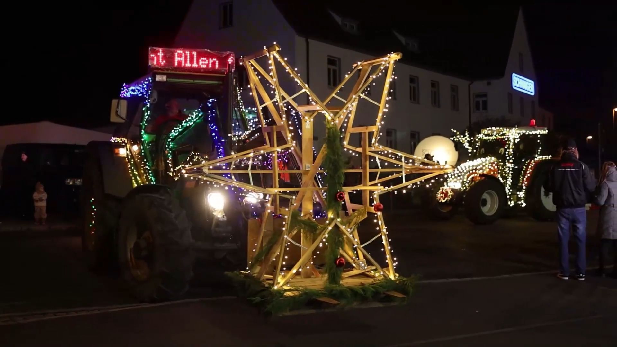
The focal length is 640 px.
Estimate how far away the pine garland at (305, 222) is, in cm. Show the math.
Edges: (289, 223), (321, 228)
Actual size ≈ 31.7 cm
Size in the image = √((321 - 289)² + (228 - 223)²) = 32 px
Depth = focal length × actual size / size in the image = 640 × 31.7 / 32 = 634.0 cm
